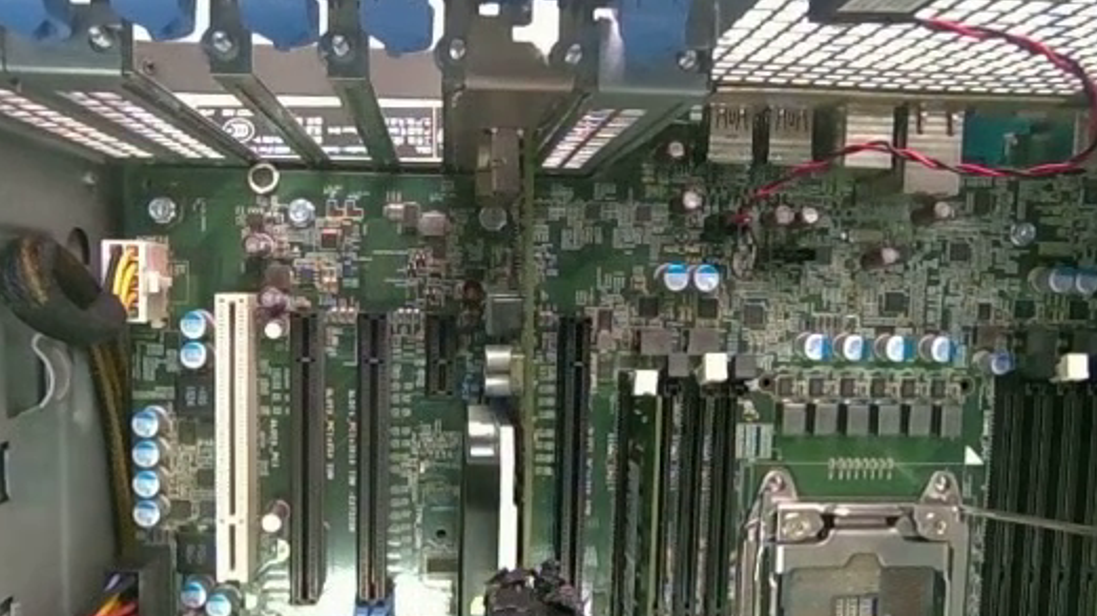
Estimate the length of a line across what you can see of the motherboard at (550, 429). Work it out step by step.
Physical span: about 27.3 cm
Edges: (136, 428), (1000, 432)
Apparent span = sqrt((1000 - 136)^2 + (432 - 428)^2) = 864 px
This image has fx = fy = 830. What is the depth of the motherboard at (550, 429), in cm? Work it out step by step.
Distance from the camera = focal length * physical span / apparent span = 830 * 27.3 / 864 = 26.2 cm
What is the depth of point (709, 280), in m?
0.252
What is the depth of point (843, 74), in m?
0.207
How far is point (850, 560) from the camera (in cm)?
26.6
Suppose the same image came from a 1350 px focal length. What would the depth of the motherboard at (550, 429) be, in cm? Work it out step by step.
Distance from the camera = focal length * physical span / apparent span = 1350 * 27.3 / 864 = 42.7 cm
